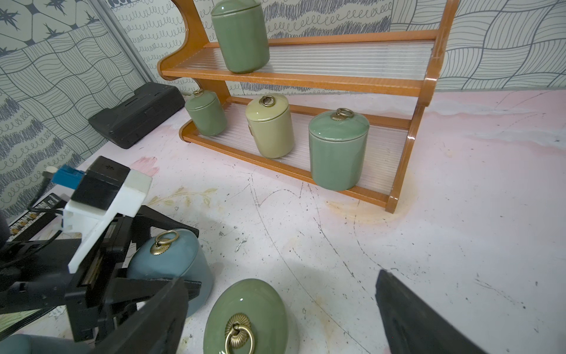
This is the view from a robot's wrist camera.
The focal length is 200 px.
How far is the sage green canister located at (x=248, y=306) from the end of the gripper fingers? Round it. Answer in a sentence.
=> From the end effector fingertips to the sage green canister located at (x=248, y=306) it is 10 cm.
